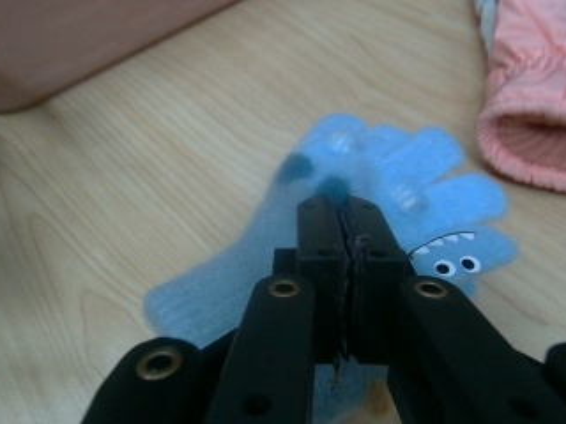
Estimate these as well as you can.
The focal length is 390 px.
### From point (266, 225), how far is point (158, 34)?
A) 18cm
B) 3cm
C) 9cm
D) 5cm
A)

### Tell me the distance between point (257, 101) and point (57, 387).
A) 4cm
B) 17cm
C) 11cm
D) 6cm
B)

### Camera-to-point (266, 225) range?
A) 19cm
B) 9cm
A)

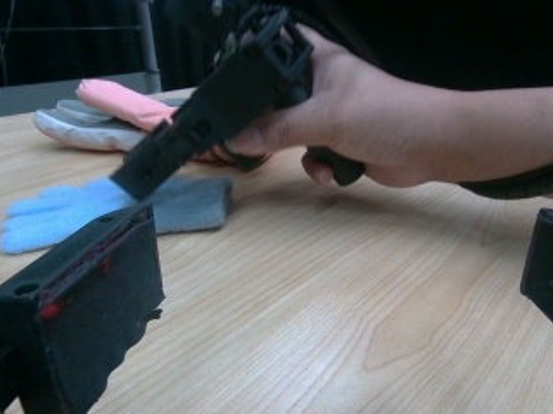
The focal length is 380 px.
### From point (23, 149), how far is point (213, 83)?
A) 25cm
B) 37cm
A)

### Tell me the distance between point (204, 378) and point (533, 278).
A) 12cm
B) 5cm
A)

### Camera-to-point (286, 73) range?
A) 19cm
B) 37cm
A)

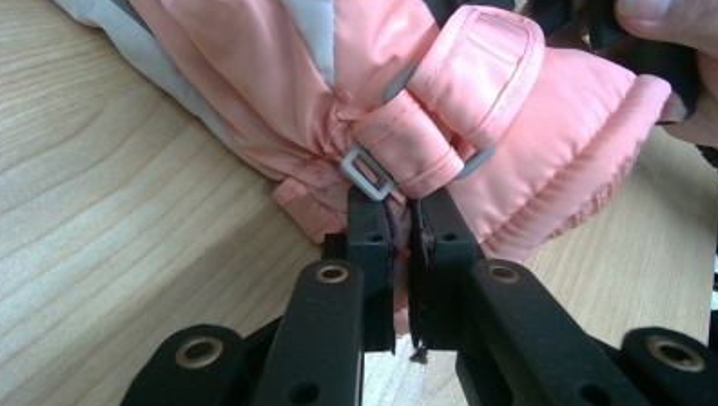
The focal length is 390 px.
### From point (15, 26), how far is point (368, 281)?
A) 6cm
B) 12cm
B)

### Tell me the distance between point (97, 363) and point (162, 307).
A) 2cm
B) 3cm
C) 6cm
A)

### Camera-to-point (97, 363) range?
A) 9cm
B) 1cm
C) 4cm
D) 2cm
A)

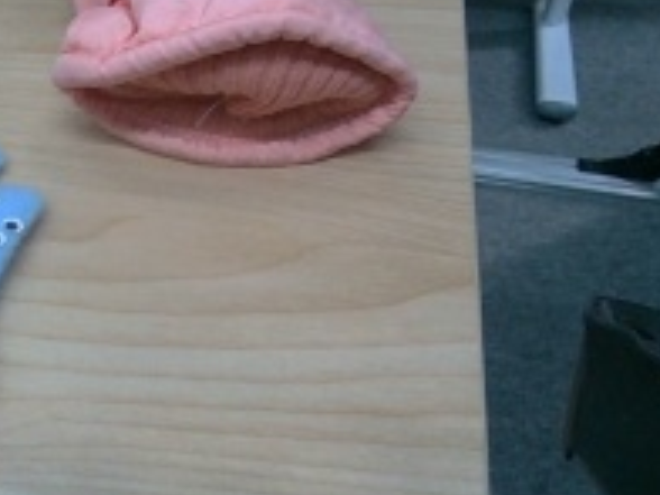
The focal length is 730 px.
### From point (560, 291), how far is point (638, 112)?
A) 36cm
B) 55cm
C) 23cm
D) 85cm
B)

### Tell me the distance between point (459, 449) and point (617, 99).
A) 151cm
B) 77cm
C) 108cm
A)

### Camera-to-point (638, 112) range?
A) 150cm
B) 48cm
C) 265cm
D) 85cm
A)

